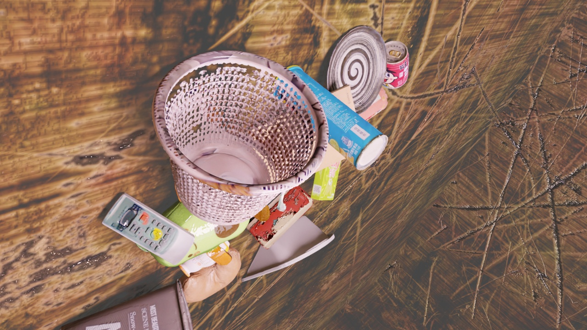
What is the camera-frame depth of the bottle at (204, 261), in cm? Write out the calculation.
Opposite edges: (180, 269), (229, 243)
Real span parallel to the image plane ≈ 11.7 cm
Span in pixels = sqrt((229 - 180)^2 + (269 - 243)^2) = 55 px
Focal length ≈ 420 px
Depth = focal length * real span / span in pixels = 420 * 11.7 / 55 = 89.3 cm
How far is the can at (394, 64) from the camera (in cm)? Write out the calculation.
Opposite edges: (397, 40), (395, 88)
Real span parallel to the image plane ≈ 10.6 cm
Span in pixels = sqrt((397 - 395)^2 + (88 - 40)^2) = 48 px
Depth = focal length * real span / span in pixels = 420 * 10.6 / 48 = 92.8 cm
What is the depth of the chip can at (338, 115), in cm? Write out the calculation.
Opposite edges: (288, 68), (385, 146)
Real span parallel to the image plane ≈ 20.8 cm
Span in pixels = sqrt((385 - 288)^2 + (146 - 68)^2) = 124 px
Depth = focal length * real span / span in pixels = 420 * 20.8 / 124 = 70.5 cm
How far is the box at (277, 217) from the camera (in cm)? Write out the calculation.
Opposite edges: (255, 238), (304, 190)
Real span parallel to the image plane ≈ 16.8 cm
Span in pixels = sqrt((304 - 255)^2 + (238 - 190)^2) = 69 px
Depth = focal length * real span / span in pixels = 420 * 16.8 / 69 = 102.3 cm
